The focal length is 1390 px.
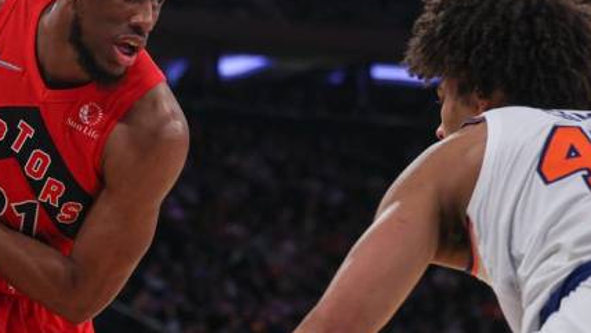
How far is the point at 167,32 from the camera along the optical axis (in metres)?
25.5

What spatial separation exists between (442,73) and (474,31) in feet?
0.38

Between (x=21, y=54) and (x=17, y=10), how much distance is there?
6.3 inches

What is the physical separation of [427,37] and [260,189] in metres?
22.4

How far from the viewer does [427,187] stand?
8.52 ft

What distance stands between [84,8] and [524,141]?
151cm

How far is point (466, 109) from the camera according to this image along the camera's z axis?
2.84m

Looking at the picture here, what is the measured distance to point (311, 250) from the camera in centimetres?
2425

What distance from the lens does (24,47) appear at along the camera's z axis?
3.71 metres

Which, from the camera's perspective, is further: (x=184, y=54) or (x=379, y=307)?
(x=184, y=54)

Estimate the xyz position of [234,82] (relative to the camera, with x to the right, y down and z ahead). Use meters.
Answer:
(-1.25, -1.71, 28.30)

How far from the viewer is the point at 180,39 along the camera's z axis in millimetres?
25965

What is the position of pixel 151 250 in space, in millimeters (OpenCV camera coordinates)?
(-2240, 1308, 21491)

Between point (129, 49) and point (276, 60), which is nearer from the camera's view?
point (129, 49)

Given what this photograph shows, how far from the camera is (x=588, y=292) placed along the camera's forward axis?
2456 mm

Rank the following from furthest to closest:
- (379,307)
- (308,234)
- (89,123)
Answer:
(308,234)
(89,123)
(379,307)

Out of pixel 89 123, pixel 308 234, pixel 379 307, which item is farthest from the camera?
pixel 308 234

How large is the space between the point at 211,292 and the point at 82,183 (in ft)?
57.1

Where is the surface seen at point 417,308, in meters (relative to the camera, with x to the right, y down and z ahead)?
(2.08, 2.42, 23.81)

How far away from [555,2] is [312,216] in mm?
22592

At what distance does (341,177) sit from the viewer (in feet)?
88.6

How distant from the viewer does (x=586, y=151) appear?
257 centimetres
